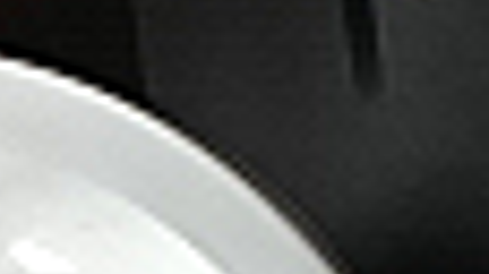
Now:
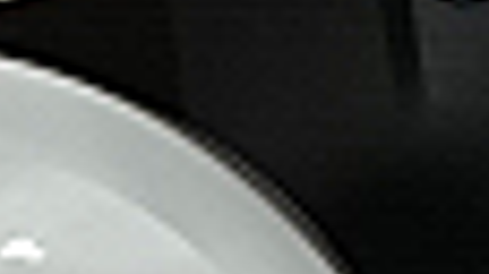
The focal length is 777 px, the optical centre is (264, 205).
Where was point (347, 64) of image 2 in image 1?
[308, 55]
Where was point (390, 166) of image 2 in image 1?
[350, 156]
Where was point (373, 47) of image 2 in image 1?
[333, 38]
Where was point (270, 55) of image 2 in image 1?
[232, 47]
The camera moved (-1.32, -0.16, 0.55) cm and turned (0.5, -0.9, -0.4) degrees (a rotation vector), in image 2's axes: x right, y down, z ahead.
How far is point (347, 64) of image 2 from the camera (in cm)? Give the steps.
In image 1: (308, 55)
Lens distortion: small
Corrected for the turn = (308, 55) rotated by (-0.5, 0.9, 0.4) degrees = (321, 62)
Parallax in x = 321 - 347 = -26 px
Pixels from centre = 321 - 264 = 57 px
Depth = (focal length * move right - pixels from centre * move ahead) / parallax = (777 * (-1.32) - 57 * 0.55) / (-26) = (-1025.64 - 31.35) / (-26) = -1056.99 / (-26) = 40.7 cm
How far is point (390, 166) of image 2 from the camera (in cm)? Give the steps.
In image 1: (350, 156)
Lens distortion: small
Corrected for the turn = (350, 156) rotated by (-0.5, 0.9, 0.4) degrees = (363, 163)
Parallax in x = 363 - 390 = -27 px
Pixels from centre = 363 - 264 = 99 px
Depth = (focal length * move right - pixels from centre * move ahead) / parallax = (777 * (-1.32) - 99 * 0.55) / (-27) = (-1025.64 - 54.45) / (-27) = -1080.09 / (-27) = 40.0 cm
